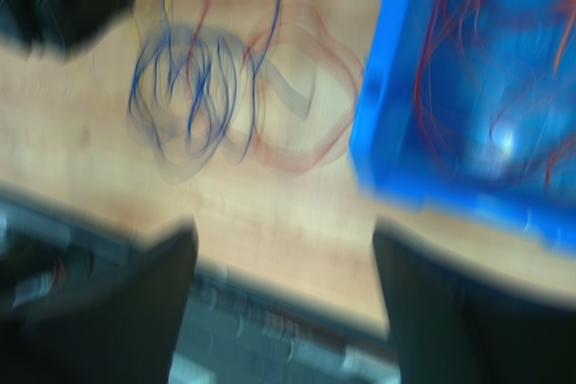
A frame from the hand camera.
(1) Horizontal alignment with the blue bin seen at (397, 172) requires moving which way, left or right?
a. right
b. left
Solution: a. right
